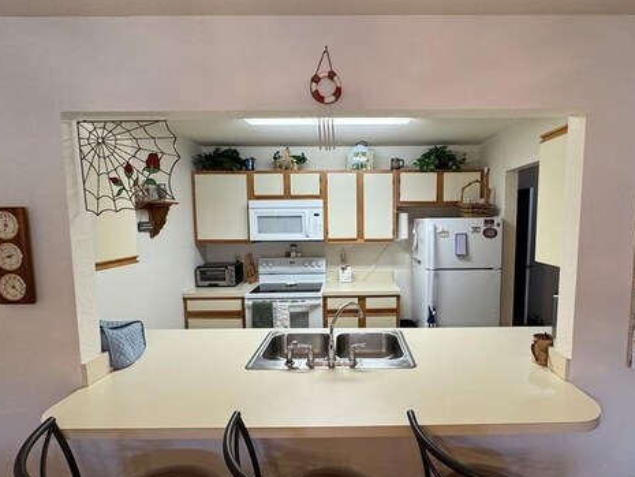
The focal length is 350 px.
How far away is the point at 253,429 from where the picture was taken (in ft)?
3.66

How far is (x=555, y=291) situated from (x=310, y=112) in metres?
2.29

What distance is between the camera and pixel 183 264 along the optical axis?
3396 millimetres

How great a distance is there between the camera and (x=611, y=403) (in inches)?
50.4

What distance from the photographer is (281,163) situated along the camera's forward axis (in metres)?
3.58

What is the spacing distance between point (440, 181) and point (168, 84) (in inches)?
104

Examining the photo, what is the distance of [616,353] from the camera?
1.27 metres

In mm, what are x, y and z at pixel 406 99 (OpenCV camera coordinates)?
(342, -518, 1297)

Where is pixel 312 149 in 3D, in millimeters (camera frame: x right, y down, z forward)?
(-25, -932, 3771)

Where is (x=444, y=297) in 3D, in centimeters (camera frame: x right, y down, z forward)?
(114, 52, 295)

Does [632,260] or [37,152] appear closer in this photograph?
[632,260]

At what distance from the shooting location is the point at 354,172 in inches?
135

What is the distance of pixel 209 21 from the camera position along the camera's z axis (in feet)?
4.48

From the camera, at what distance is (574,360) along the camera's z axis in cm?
129

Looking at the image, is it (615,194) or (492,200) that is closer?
(615,194)

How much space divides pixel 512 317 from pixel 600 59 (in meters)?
2.42

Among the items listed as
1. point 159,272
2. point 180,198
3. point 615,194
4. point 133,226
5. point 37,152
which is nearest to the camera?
point 615,194

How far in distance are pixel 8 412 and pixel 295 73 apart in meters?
1.77

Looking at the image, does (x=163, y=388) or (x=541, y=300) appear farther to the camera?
(x=541, y=300)

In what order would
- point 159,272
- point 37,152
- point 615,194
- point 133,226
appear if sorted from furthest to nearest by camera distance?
point 159,272, point 133,226, point 37,152, point 615,194

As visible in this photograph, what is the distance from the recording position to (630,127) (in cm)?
120

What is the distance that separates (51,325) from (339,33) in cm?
159

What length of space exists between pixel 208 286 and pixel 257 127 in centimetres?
161
